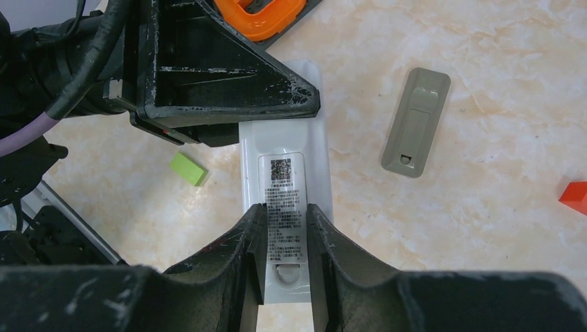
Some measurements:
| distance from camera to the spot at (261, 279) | 4.7 in |
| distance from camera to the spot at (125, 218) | 17.1 in |
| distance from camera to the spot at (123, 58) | 5.6 in |
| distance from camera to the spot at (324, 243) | 3.6 in |
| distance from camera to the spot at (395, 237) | 14.4 in |
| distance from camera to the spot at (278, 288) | 6.0 in |
